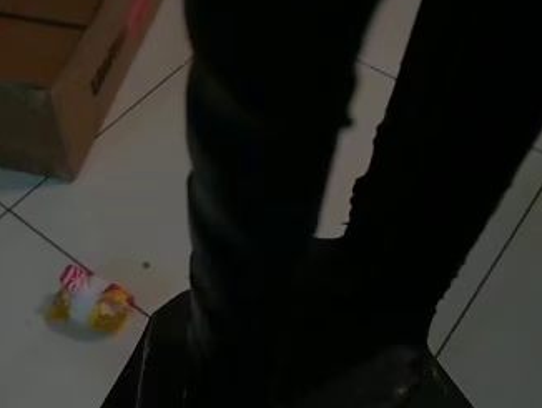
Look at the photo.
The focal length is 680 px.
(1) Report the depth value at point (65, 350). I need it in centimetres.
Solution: Close to 79.7 centimetres.
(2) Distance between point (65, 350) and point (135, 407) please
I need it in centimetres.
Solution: Around 77.7 centimetres, point to point.
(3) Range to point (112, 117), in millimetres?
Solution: That's 1014 millimetres.
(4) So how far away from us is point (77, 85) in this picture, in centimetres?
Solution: The depth is 86.9 centimetres.
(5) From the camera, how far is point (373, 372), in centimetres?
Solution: Roughly 6.7 centimetres from the viewpoint.
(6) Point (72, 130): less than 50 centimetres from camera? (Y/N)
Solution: N.
